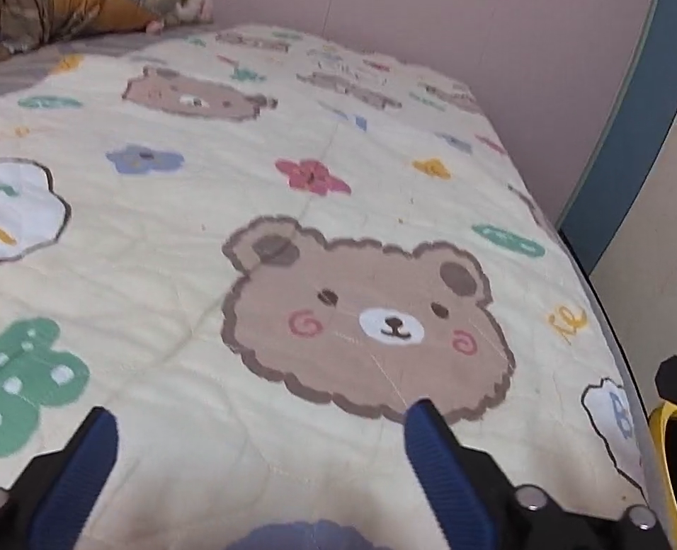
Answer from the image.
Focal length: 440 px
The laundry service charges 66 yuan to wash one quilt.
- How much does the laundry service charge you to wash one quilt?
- 66 yuan.
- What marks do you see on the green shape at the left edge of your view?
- White spots.
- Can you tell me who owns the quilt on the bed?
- Can't tell from the photo.
- I'd like to know which is nearer the camera: the cream quilt at pixel x=147, y=269 or the surface at x=440, y=318. Answer in JSON.
- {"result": "cream quilt at pixel x=147, y=269"}
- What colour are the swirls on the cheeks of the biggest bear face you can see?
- The cheek swirls are pinkish-red.
- distance from camera to the surface at x=22, y=180 in millimeters? Answer in JSON.
- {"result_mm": 306}
- farther from camera: the surface at x=0, y=543 or the surface at x=232, y=443? Answer in JSON.
- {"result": "surface at x=232, y=443"}
- What's the distance to the surface at x=435, y=52 from the camera position in millimeters? Answer in JSON.
- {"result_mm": 1498}
